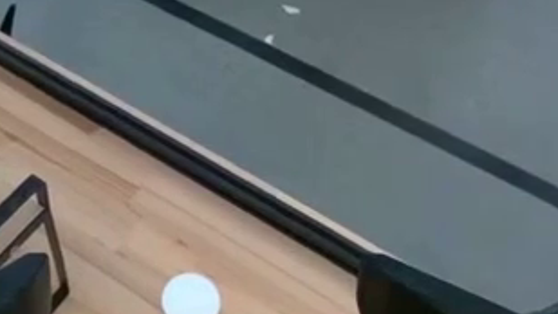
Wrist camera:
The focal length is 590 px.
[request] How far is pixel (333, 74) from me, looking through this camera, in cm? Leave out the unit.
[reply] 190.0
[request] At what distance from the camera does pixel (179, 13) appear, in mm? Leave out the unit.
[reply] 1935
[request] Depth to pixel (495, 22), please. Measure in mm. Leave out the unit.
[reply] 2192
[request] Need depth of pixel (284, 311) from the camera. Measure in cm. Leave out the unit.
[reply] 52.4
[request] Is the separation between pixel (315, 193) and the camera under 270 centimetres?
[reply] Yes
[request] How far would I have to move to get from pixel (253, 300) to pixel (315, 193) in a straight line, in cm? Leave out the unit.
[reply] 110.3
